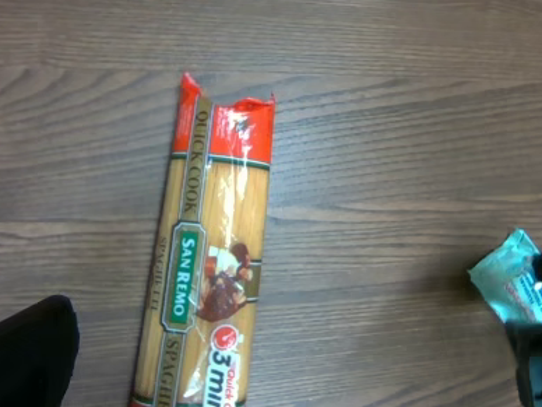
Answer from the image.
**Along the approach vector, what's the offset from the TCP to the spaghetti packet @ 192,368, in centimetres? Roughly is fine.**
16

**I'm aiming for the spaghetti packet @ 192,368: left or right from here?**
left

